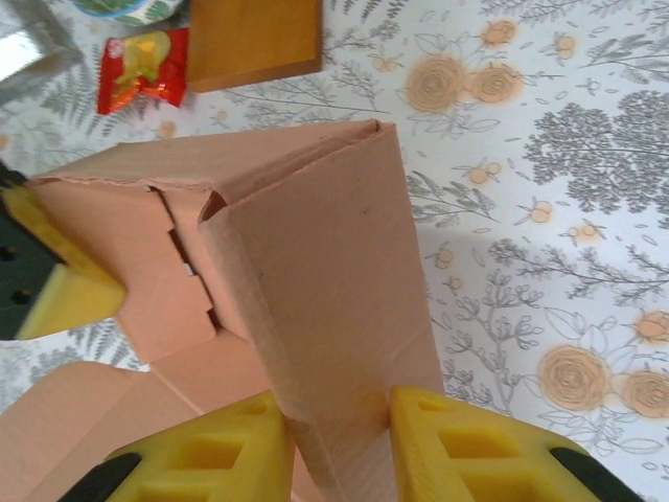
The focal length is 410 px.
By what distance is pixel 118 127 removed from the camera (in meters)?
0.391

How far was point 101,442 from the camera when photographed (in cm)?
17.1

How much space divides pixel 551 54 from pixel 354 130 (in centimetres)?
27.2

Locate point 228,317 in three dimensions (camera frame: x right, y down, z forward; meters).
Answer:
(-0.055, 0.034, 0.206)

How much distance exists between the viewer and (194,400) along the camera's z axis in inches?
6.86

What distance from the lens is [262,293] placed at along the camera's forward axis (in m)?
0.066

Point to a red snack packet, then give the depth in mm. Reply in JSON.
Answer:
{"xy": [143, 65], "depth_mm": 355}

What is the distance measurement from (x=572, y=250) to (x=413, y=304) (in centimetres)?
20.8

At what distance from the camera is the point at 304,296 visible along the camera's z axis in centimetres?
7.3

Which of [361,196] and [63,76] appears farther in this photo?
[63,76]

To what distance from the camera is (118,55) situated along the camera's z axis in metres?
0.376

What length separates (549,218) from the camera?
26.6 centimetres

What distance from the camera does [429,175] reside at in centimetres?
29.4

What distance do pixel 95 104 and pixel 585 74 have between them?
43.1cm

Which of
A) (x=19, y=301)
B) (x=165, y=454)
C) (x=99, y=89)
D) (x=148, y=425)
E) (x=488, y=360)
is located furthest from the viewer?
(x=99, y=89)

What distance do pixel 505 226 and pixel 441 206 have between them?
0.146ft

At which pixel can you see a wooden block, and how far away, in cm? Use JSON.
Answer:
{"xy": [254, 37], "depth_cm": 33.5}

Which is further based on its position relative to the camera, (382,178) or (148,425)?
(148,425)

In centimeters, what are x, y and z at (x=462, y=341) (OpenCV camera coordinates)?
(8.3, 6.1, 27.2)
